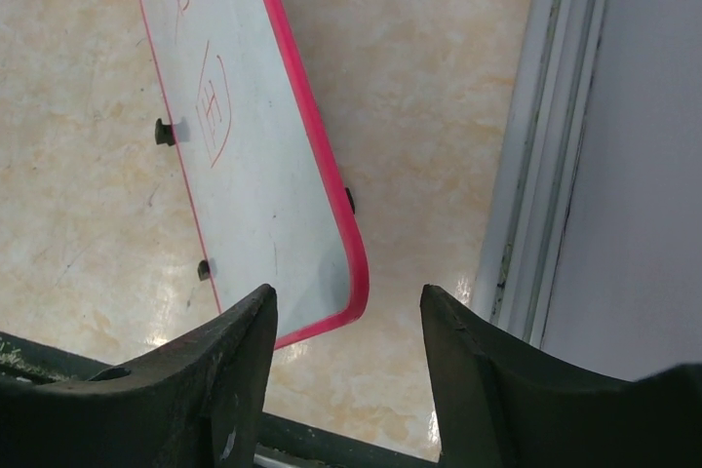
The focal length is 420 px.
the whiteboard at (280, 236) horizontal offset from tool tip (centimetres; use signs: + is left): 3.6
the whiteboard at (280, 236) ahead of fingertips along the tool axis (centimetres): 5.3
